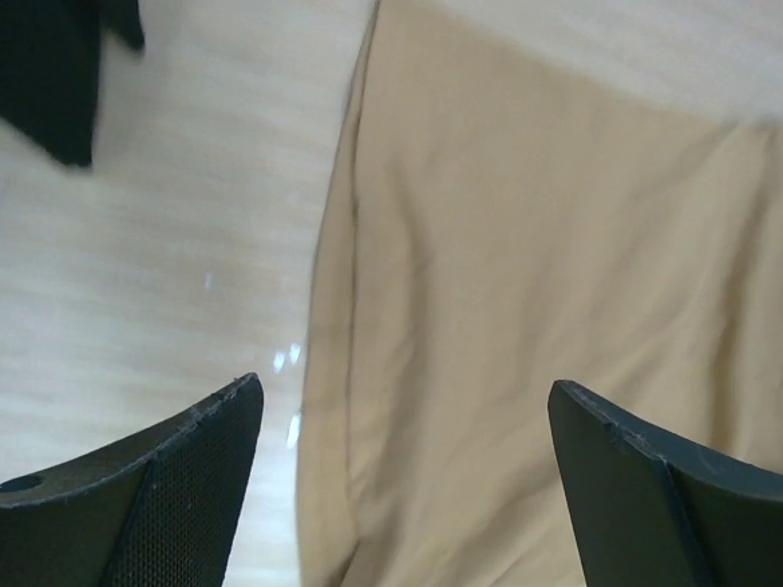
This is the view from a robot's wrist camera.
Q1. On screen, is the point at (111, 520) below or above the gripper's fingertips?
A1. below

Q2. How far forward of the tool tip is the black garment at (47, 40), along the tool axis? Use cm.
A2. 13.2 centimeters

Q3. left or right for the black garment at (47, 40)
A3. left

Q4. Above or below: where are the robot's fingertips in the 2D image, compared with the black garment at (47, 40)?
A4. below

